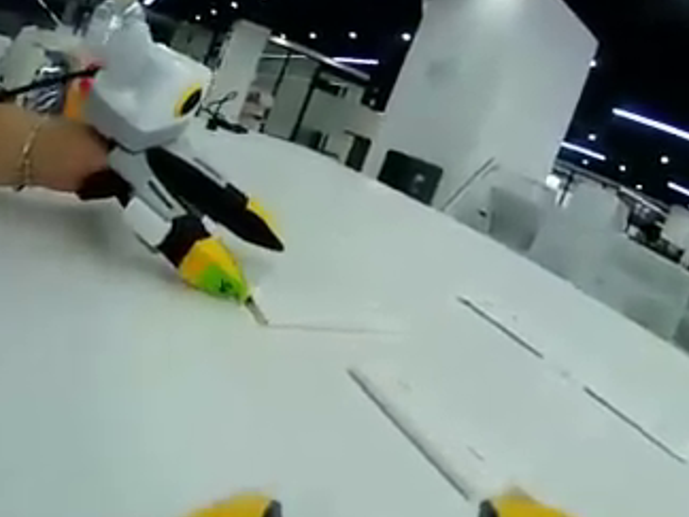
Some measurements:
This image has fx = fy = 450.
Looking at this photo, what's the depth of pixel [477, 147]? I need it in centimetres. 277.5
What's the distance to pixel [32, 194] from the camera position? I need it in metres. 0.321
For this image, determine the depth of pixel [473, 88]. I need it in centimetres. 277.0
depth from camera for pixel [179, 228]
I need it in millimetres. 267
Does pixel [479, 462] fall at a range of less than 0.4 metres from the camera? yes
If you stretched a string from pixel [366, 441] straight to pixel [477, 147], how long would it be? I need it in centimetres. 283.6
